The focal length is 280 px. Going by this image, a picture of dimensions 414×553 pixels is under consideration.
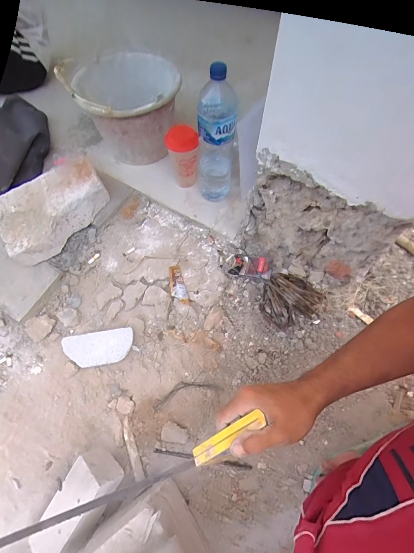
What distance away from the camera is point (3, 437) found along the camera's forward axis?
1.931ft

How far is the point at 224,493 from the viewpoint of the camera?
0.546m

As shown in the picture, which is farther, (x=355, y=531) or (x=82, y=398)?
(x=82, y=398)

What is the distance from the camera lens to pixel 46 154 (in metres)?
0.784

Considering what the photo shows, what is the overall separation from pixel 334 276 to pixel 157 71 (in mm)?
682

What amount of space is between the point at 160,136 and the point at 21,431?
0.764 m

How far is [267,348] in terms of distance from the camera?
61.4cm

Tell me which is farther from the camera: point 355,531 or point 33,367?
point 33,367

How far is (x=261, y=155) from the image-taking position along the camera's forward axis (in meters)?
0.471

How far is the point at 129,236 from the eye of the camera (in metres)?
0.742

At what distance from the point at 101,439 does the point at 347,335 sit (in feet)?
1.890

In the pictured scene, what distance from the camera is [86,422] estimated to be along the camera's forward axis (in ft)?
1.973

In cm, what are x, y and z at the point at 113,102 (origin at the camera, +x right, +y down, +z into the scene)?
(-28.7, -53.4, 84.8)

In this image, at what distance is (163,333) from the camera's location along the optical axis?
64.8 cm

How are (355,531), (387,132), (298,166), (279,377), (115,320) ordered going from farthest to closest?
(115,320) > (279,377) > (298,166) > (387,132) > (355,531)

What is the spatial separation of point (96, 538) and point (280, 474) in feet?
1.127

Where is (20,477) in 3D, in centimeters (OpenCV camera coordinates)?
(-38.1, 41.0, 56.5)

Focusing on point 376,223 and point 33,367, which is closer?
point 376,223

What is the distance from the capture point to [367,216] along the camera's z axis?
464 mm

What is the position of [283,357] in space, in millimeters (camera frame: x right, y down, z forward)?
(167, 177, 604)

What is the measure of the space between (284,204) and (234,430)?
1.328 feet

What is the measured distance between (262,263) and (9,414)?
65.4 cm

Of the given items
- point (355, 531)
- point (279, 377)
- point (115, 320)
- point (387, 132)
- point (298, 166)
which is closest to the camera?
point (355, 531)
